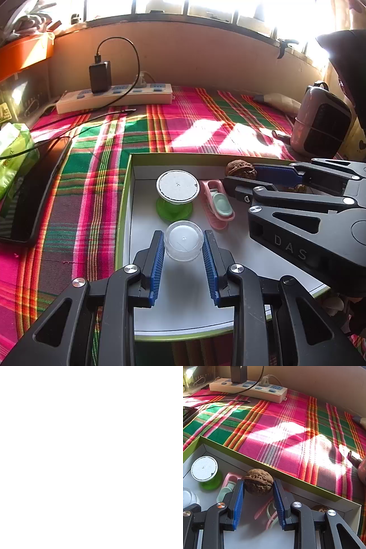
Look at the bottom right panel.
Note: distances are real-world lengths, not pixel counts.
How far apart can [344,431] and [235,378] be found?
343 millimetres

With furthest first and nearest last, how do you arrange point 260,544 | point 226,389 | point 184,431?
point 226,389, point 184,431, point 260,544

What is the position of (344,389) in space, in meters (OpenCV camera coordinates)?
(0.261, -0.233, 0.308)

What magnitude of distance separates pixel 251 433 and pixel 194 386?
0.39 metres

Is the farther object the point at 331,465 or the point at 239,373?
the point at 239,373

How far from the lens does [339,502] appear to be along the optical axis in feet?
0.41

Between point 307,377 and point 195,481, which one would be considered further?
point 307,377

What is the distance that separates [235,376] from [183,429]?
21.9 centimetres

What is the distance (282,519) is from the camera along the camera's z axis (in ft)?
0.24

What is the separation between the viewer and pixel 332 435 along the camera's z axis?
241mm

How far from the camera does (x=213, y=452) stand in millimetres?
150

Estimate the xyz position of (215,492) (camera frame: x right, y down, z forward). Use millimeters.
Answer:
(-73, 46, 129)

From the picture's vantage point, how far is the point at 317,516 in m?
0.07

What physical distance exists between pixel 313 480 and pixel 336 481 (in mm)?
45

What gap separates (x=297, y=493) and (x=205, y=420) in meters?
0.22

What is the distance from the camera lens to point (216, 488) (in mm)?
132

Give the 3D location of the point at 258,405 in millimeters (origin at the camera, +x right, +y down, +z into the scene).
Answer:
(-37, -128, 263)

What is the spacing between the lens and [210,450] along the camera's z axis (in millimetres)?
151

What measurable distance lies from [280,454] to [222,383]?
0.30 meters

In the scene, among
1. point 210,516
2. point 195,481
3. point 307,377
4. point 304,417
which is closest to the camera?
point 210,516

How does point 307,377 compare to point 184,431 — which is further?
point 307,377

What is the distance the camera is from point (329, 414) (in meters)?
0.30

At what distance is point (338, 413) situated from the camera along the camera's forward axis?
1.059 feet
